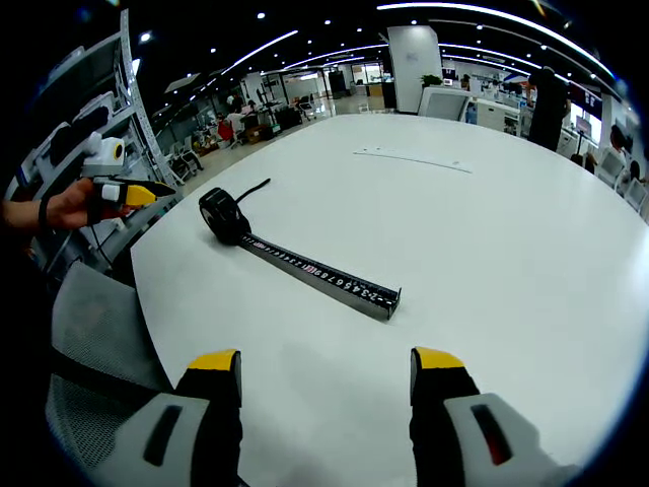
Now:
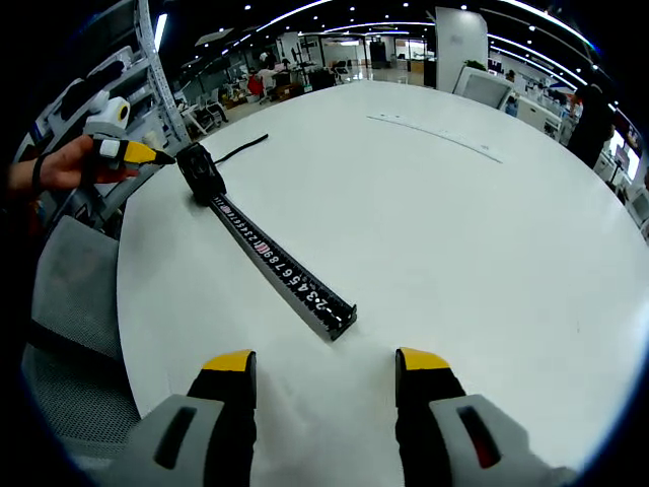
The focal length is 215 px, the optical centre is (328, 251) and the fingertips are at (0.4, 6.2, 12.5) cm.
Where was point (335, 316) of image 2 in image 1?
[386, 302]
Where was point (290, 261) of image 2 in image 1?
[338, 273]
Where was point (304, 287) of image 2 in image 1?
[357, 288]
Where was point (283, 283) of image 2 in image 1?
[340, 289]
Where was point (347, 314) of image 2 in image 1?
[394, 297]
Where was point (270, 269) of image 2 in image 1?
[325, 282]
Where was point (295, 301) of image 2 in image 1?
[353, 300]
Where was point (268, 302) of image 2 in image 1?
[324, 309]
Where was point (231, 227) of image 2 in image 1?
[272, 258]
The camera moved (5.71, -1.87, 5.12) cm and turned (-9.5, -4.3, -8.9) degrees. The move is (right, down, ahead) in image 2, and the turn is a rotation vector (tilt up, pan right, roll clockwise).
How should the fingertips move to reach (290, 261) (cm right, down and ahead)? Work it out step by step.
Match in image 1: (338, 273)
Lens distortion: small
Without the rotation = (338, 273) rotated by (9.5, 4.3, 8.9) degrees = (353, 240)
Parallax in x = 353 - 290 = 63 px
Pixels from centre = 353 - 328 = 25 px
Depth = (focal length * move right - pixels from centre * move ahead) / parallax = (215 * 5.71 - 25 * 5.12) / 63 = (1227.65 - 128) / 63 = 1099.65 / 63 = 17.5 cm
Right of the camera = (x - centre x) * depth / focal length = (290 - 328) * 17.5 / 215 = -3.1 cm
Down from the camera = (y - centre y) * depth / focal length = (261 - 251) * 17.5 / 215 = 0.8 cm
From the fingertips = (right, down, depth) - fingertips = (-3.1, 0.8, 17.5) - (0.4, 6.2, 12.5) = (-3.5, -5.4, 5.0) cm
Between the fingers? no
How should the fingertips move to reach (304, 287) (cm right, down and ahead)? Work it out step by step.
Match in image 1: (357, 288)
Lens distortion: small
Without the rotation = (357, 288) rotated by (9.5, 4.3, 8.9) degrees = (370, 258)
Parallax in x = 370 - 304 = 66 px
Pixels from centre = 370 - 328 = 42 px
Depth = (focal length * move right - pixels from centre * move ahead) / parallax = (215 * 5.71 - 42 * 5.12) / 66 = (1227.65 - 215.04) / 66 = 1012.61 / 66 = 15.3 cm
Right of the camera = (x - centre x) * depth / focal length = (304 - 328) * 15.3 / 215 = -1.7 cm
Down from the camera = (y - centre y) * depth / focal length = (287 - 251) * 15.3 / 215 = 2.6 cm
From the fingertips = (right, down, depth) - fingertips = (-1.7, 2.6, 15.3) - (0.4, 6.2, 12.5) = (-2.1, -3.6, 2.8) cm
Between the fingers? no
